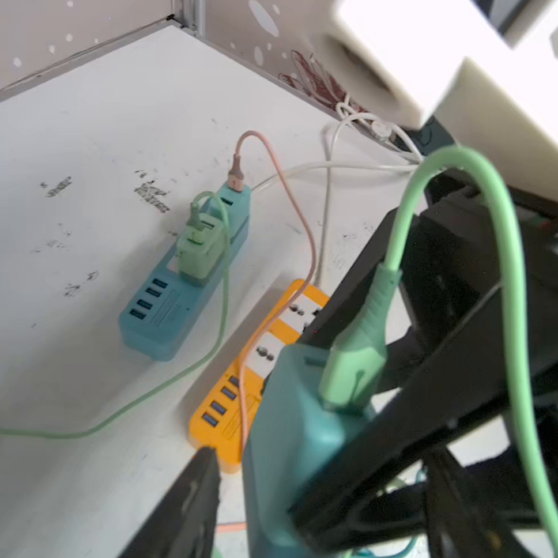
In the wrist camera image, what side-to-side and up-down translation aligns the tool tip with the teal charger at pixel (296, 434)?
Shift 0.006 meters to the left and 0.004 meters up.

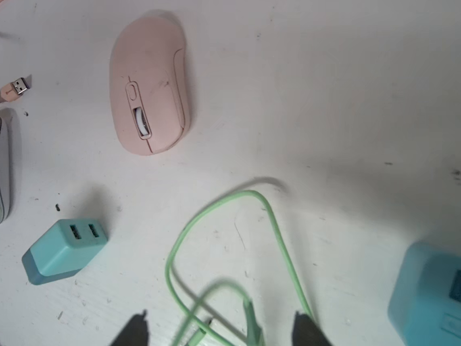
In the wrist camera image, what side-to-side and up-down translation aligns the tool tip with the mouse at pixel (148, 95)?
Shift 0.053 meters to the left and 0.048 meters up.

